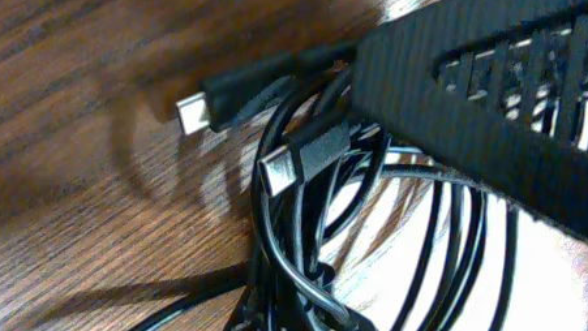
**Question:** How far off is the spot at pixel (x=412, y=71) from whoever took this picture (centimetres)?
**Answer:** about 7.3 centimetres

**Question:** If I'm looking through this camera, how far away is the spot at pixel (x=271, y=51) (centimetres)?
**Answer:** about 10.0 centimetres

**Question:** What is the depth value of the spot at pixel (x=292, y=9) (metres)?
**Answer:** about 0.100 metres

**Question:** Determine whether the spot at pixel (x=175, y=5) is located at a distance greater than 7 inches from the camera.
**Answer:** no

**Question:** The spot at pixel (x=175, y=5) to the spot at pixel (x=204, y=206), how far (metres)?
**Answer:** about 0.046 metres

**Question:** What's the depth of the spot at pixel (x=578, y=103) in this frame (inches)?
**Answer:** about 2.3 inches

